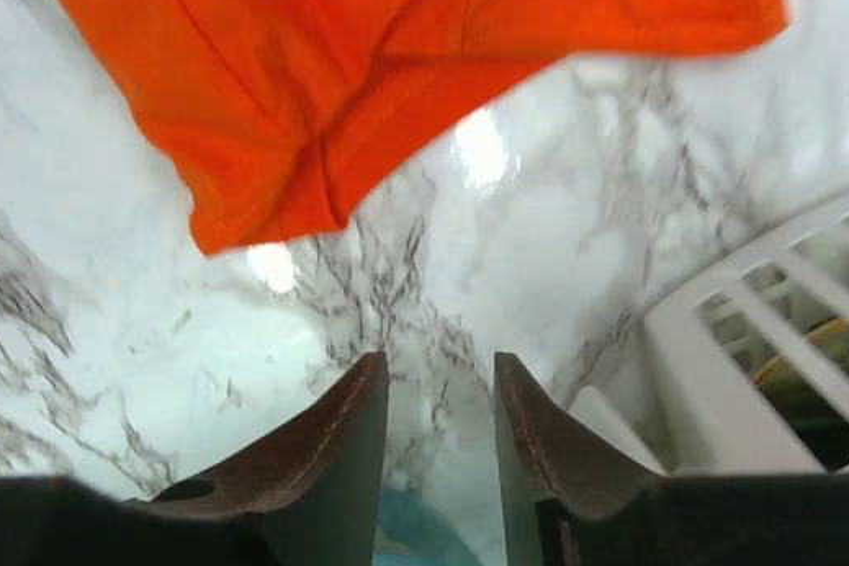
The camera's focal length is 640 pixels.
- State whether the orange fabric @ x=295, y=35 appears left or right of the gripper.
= left
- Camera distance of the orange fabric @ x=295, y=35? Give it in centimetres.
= 19.8
